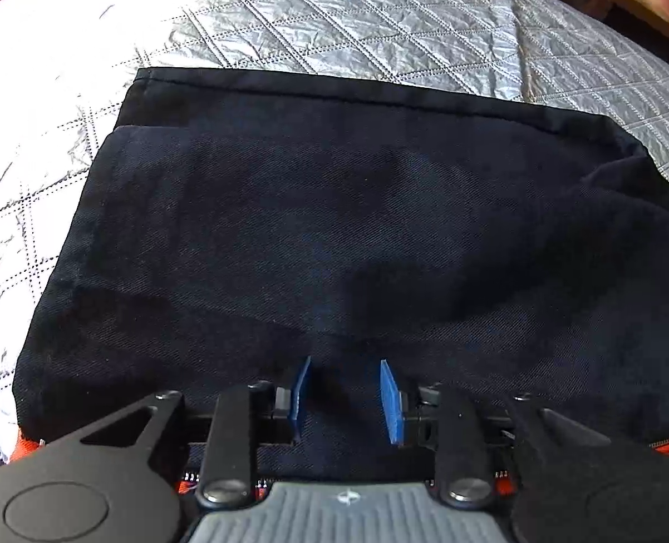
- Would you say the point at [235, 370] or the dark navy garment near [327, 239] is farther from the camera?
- the dark navy garment near [327, 239]
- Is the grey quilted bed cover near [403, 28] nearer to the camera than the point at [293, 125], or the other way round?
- the point at [293, 125]
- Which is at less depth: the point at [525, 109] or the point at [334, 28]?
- the point at [525, 109]
